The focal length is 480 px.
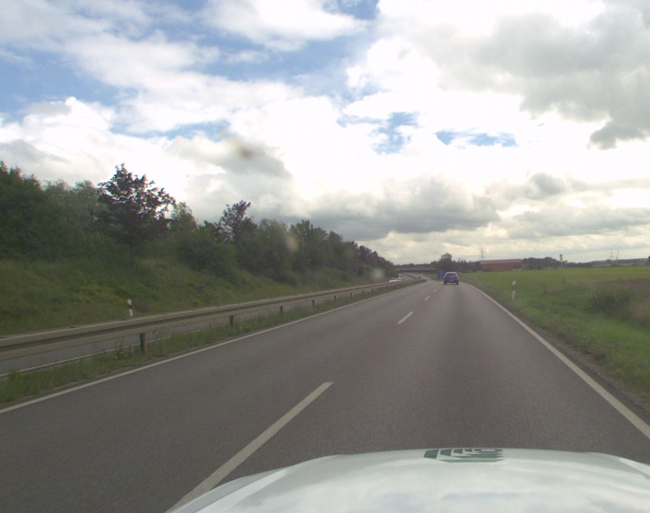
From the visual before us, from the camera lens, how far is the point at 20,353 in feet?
27.4

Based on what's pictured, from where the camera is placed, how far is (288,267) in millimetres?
68271

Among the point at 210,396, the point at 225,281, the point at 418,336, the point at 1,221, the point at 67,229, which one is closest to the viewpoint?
the point at 210,396

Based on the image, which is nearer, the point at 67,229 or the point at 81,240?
the point at 67,229

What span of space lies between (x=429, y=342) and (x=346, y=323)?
16.9 feet

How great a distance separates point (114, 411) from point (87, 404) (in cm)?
76

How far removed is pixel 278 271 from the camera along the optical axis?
62.7m

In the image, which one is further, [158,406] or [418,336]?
[418,336]

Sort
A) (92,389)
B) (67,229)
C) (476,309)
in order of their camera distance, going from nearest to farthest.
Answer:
1. (92,389)
2. (476,309)
3. (67,229)

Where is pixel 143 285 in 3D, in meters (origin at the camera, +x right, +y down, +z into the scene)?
(-11.47, 2.00, 37.22)

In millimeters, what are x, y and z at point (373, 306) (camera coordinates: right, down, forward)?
(2388, 2276, 22154)

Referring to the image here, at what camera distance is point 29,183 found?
133 feet

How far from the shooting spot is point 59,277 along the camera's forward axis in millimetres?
33595

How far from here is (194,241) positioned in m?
49.9

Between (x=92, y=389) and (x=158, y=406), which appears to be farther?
(x=92, y=389)

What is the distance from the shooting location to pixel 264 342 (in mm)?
11829

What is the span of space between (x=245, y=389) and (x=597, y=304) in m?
14.8

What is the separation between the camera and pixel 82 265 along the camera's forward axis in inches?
1454

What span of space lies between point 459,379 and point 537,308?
35.8ft

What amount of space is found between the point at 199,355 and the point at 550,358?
6.77 metres

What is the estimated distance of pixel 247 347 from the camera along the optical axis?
11.2m

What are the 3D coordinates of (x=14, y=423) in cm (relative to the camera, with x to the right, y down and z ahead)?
(-317, 179, 628)

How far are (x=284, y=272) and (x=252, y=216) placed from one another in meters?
7.65
